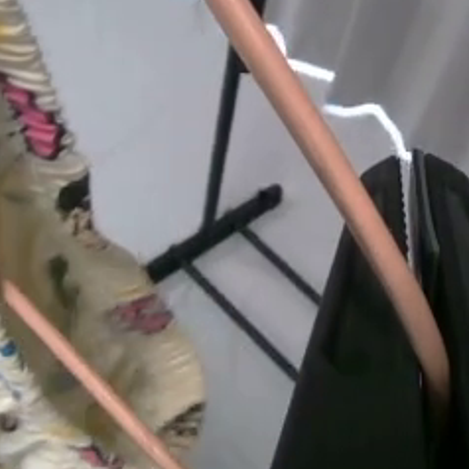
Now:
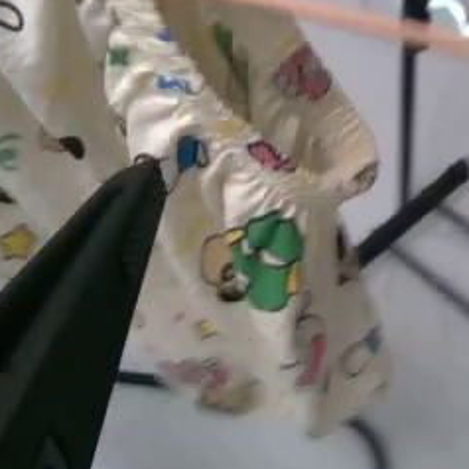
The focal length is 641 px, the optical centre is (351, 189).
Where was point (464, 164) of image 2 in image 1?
[275, 189]
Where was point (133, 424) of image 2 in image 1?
out of view
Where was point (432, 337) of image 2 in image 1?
[218, 366]
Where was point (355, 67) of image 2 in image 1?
[176, 73]
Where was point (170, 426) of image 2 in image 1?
out of view
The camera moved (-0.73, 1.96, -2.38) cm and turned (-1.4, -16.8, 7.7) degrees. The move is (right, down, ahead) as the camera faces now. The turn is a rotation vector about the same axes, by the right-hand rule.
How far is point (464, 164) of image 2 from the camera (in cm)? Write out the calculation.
In image 1: (275, 189)
Lens distortion: small
Without the rotation = (275, 189) rotated by (1.4, 16.8, -7.7) degrees = (464, 171)
Parallax in y = 171 − 164 = 7 px, too small to triangulate
Depth ≈ 137.1 cm
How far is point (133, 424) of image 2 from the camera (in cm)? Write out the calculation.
In image 1: out of view, so can't triangulate
Depth ≈ 108.0 cm
